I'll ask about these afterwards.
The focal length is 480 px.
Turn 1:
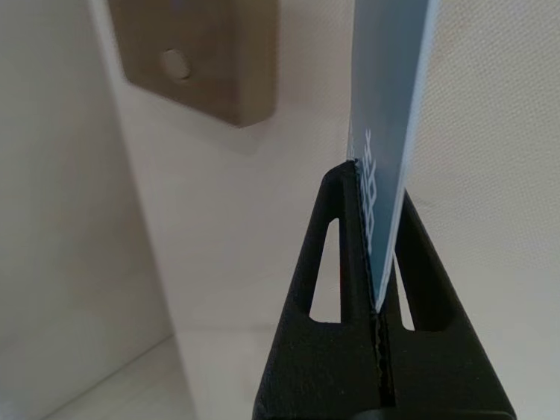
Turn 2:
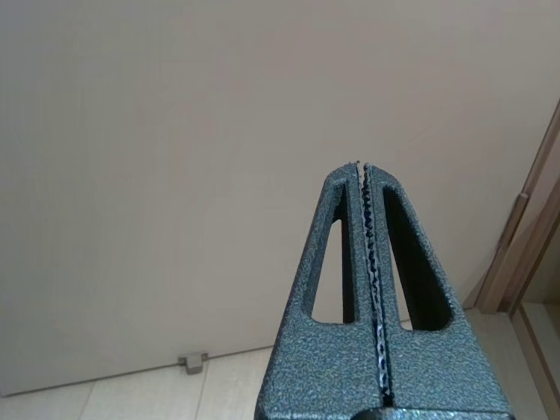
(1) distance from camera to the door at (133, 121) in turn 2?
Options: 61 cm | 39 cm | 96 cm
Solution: 61 cm
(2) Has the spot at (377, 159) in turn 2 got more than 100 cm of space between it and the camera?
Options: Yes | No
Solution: No
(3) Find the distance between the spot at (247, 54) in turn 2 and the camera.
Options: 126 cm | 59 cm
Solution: 59 cm
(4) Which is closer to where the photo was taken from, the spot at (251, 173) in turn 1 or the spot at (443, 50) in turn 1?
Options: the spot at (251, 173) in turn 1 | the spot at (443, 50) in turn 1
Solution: the spot at (443, 50) in turn 1
